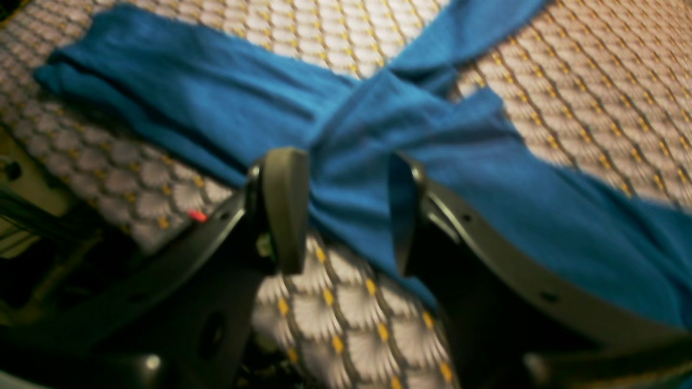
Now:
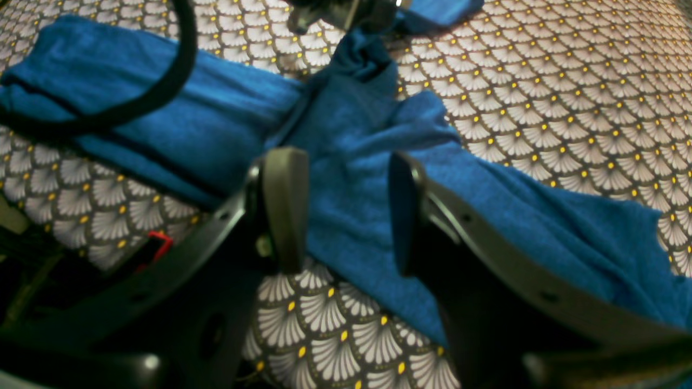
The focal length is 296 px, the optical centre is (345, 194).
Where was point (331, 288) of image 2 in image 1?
[370, 282]
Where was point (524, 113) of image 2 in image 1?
[587, 113]
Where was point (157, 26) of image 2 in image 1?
[213, 22]
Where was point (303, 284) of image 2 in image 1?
[341, 276]
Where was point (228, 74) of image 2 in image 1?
[278, 67]
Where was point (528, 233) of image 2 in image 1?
[599, 238]
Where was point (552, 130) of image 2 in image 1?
[622, 130]
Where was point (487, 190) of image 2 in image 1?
[550, 188]
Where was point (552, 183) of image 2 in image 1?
[622, 189]
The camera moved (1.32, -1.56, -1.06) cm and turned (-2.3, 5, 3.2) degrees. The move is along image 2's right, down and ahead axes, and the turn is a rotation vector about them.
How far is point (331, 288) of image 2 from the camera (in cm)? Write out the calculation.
Match in image 1: (370, 282)
Lens distortion: small
With the camera's turn undone = (370, 282) rotated by (2.3, -5, -3.2) degrees = (348, 268)
Shift in y = 268 - 288 = -20 px
Pixels from centre = 268 - 194 = 74 px
Depth = (focal length · move down - pixels from centre · move ahead) / shift = (296 · (-1.56) - 74 · (-1.06)) / (-20) = (-461.76 - (-78.44)) / (-20) = -383.32 / (-20) = 19.2 cm
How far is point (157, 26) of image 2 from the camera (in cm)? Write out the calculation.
Match in image 1: (213, 22)
Lens distortion: small
With the camera's turn undone = (213, 22) rotated by (2.3, -5, -3.2) degrees = (166, 6)
Shift in y = 6 - 26 = -20 px
Pixels from centre = 6 - 194 = -188 px
Depth = (focal length · move down - pixels from centre · move ahead) / shift = (296 · (-1.56) - (-188) · (-1.06)) / (-20) = (-461.76 - 199.28) / (-20) = -661.04 / (-20) = 33.1 cm
